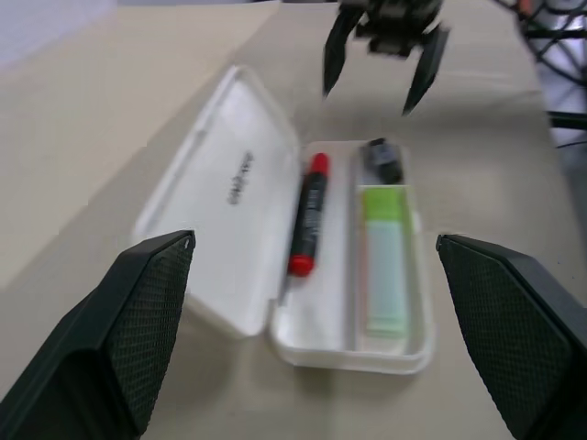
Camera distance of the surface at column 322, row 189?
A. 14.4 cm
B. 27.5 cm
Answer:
B
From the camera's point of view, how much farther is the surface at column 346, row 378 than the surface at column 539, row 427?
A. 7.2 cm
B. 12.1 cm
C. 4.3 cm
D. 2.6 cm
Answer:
B
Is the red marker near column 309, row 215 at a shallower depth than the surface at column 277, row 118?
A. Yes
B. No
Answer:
A
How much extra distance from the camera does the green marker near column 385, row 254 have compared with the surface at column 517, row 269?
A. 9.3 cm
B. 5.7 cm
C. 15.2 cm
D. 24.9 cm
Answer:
C
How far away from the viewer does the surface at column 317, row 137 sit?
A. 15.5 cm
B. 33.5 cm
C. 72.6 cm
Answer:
B
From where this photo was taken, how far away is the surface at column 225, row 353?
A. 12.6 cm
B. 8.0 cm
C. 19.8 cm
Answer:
C
